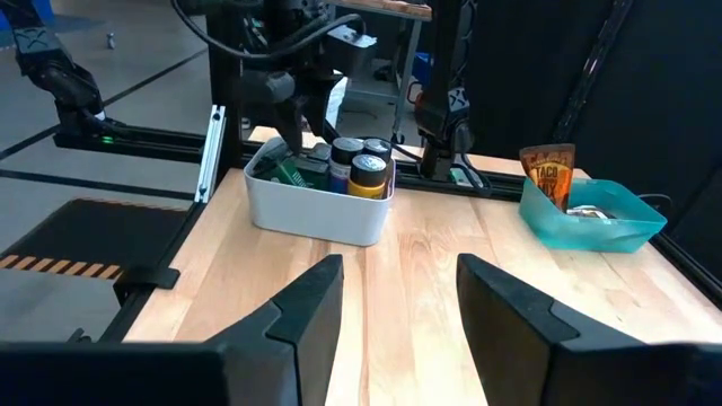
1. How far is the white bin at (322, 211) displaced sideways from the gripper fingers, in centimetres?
left: 6.5
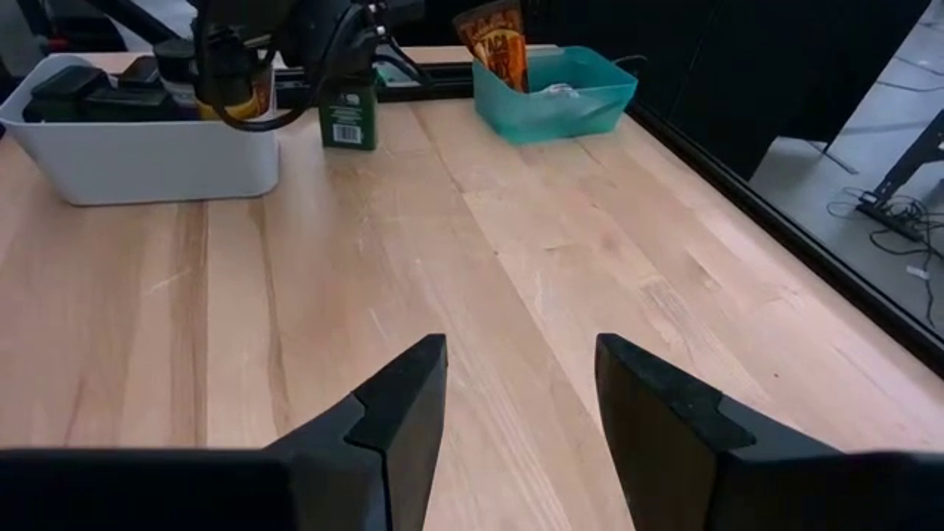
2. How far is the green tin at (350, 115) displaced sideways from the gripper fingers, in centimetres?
left: 14.0
